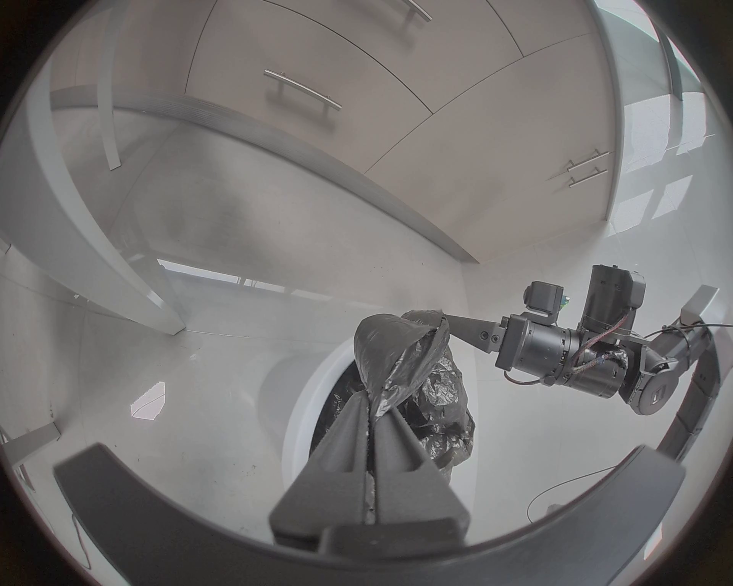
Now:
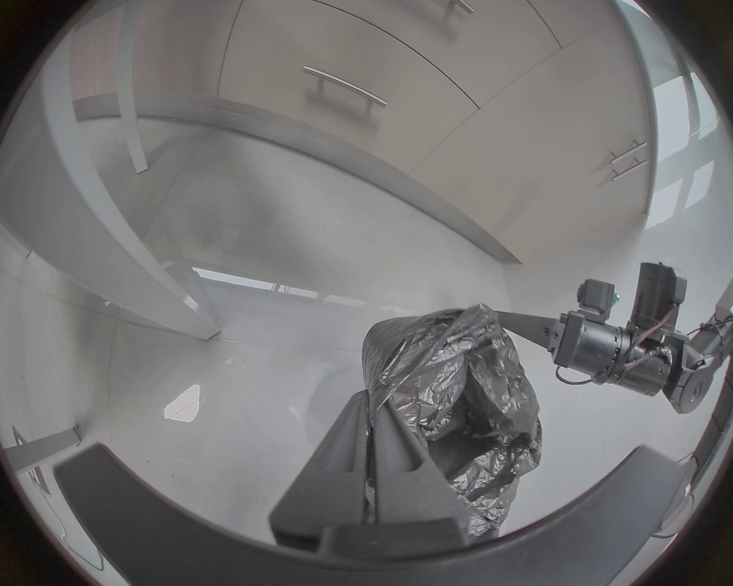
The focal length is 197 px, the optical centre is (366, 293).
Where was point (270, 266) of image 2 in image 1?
[230, 260]
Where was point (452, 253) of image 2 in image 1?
[410, 251]
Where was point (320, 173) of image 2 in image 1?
[283, 171]
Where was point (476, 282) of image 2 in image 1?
[433, 279]
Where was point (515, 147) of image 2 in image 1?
[472, 154]
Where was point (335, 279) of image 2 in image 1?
[291, 274]
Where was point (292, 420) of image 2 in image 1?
[250, 406]
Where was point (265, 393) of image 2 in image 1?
[225, 380]
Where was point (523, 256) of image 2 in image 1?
[480, 256]
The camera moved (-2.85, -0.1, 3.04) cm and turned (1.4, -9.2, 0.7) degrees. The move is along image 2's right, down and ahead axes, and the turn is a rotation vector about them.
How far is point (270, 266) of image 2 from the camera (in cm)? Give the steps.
Match in image 1: (230, 260)
Lens distortion: too large to triangulate
Depth by eye ≈ 32.2 cm
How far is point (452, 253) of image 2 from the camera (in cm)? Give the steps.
Match in image 1: (410, 251)
Lens distortion: small
Corrected for the turn = (410, 251) rotated by (-1.4, 9.2, -0.7) degrees = (444, 253)
Disparity in x = 444 − 452 = -8 px, too small to triangulate
Depth by eye ≈ 66.9 cm
